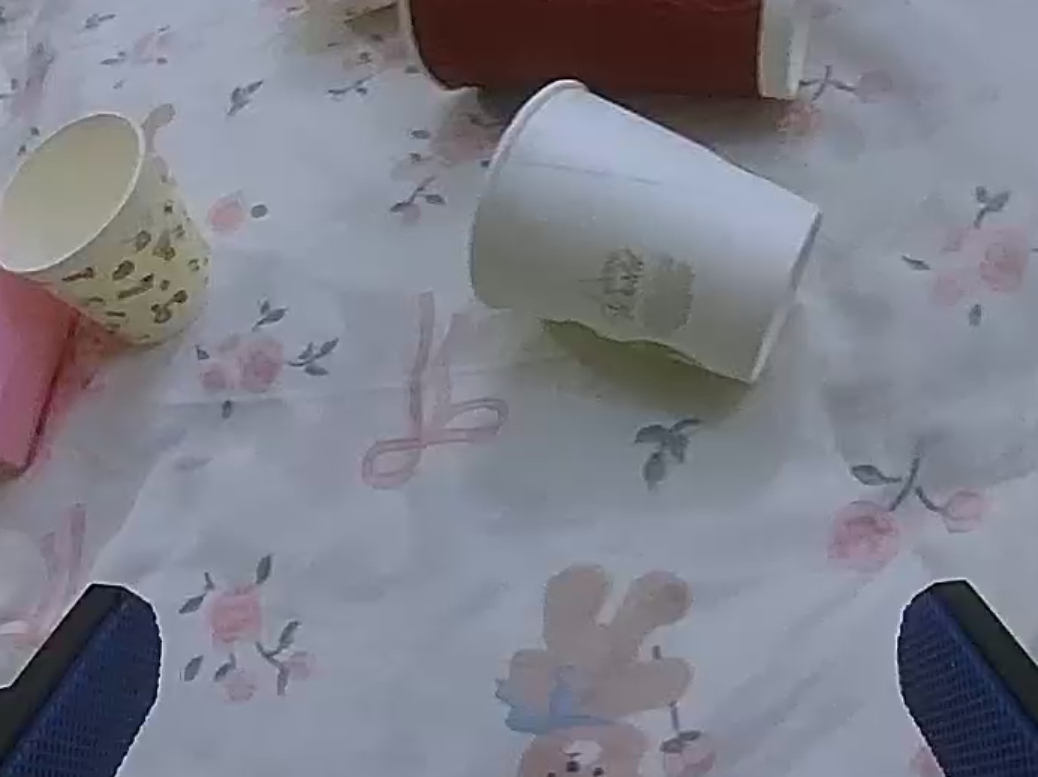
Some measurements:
Input: Would the white cup at column 619, row 225 go between two walls 10 centimeters apart? Answer yes or no.
Output: yes
Input: Work out how long the white cup at column 619, row 225 is. Reply in plain English.
Output: 8.3 centimeters or so.
